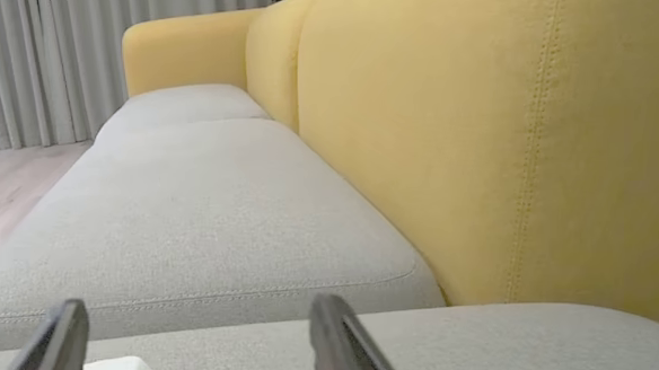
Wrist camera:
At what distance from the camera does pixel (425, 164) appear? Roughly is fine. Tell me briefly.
From the lens, pixel (425, 164) is about 72 cm away.
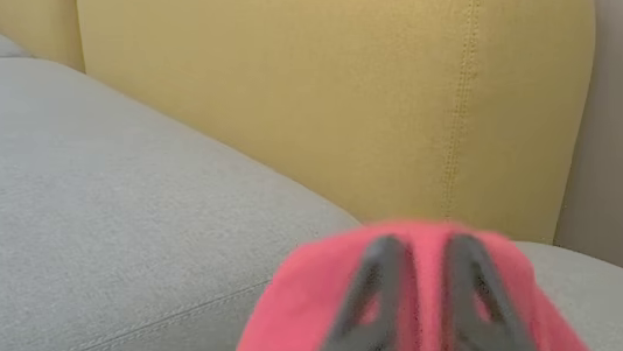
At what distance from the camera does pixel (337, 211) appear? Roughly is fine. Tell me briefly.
From the lens, pixel (337, 211) is about 69 cm away.
